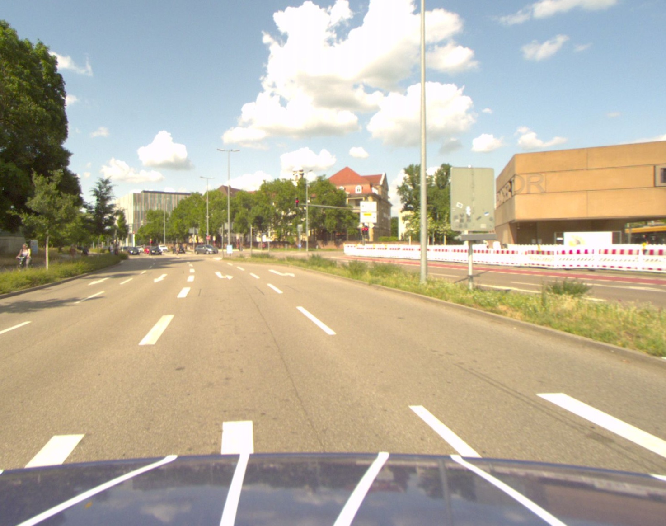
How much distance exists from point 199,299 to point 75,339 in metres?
5.41

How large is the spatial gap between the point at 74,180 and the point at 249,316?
2878 cm

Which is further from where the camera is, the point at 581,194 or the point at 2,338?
the point at 581,194

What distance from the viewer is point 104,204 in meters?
27.7

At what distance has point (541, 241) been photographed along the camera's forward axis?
35.5 meters

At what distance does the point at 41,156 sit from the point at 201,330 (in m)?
26.1

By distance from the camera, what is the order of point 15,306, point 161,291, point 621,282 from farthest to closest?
1. point 621,282
2. point 161,291
3. point 15,306

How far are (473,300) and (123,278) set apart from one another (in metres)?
17.3

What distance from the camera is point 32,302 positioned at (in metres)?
11.4

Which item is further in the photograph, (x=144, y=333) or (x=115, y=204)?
(x=115, y=204)

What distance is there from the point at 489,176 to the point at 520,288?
5746mm

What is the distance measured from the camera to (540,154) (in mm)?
31933

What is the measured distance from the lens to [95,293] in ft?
45.9

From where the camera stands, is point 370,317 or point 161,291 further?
point 161,291

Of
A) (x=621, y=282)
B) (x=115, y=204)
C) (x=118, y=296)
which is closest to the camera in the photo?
(x=118, y=296)

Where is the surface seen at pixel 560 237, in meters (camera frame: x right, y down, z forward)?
(16.25, -2.01, 35.22)

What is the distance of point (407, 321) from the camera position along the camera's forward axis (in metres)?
8.67

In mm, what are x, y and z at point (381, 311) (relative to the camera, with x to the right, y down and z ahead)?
(941, 1099, 9881)

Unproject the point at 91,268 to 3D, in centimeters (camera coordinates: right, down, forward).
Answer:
(-1461, 37, 2234)

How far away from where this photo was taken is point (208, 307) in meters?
10.7

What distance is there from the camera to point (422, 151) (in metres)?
13.4

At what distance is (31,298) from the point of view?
12.5m

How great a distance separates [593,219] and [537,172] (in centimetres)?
517
